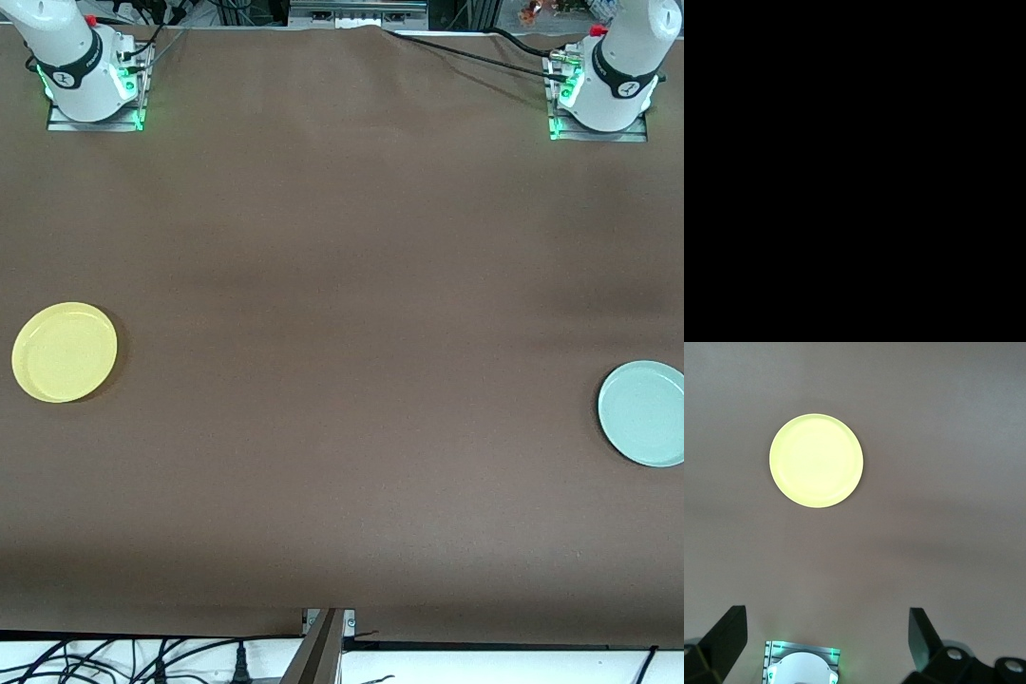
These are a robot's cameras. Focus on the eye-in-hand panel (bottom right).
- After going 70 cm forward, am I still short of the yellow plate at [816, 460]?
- no
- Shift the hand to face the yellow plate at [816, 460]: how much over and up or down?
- left by 5.0 cm / up by 12.1 cm
